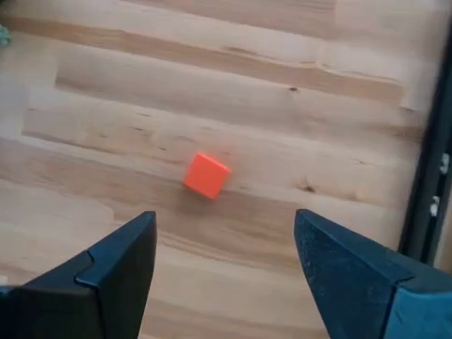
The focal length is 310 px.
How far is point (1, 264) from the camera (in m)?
0.29
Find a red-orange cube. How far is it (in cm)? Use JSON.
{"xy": [205, 179], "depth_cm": 25.4}
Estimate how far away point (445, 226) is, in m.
0.28
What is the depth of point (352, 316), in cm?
7.3
